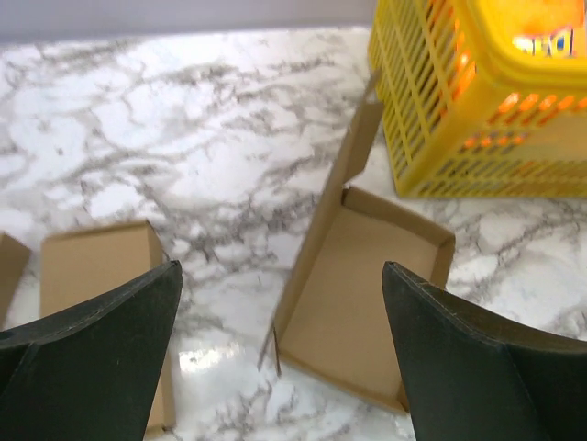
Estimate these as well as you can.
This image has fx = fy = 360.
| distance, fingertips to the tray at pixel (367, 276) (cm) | 27.0 |
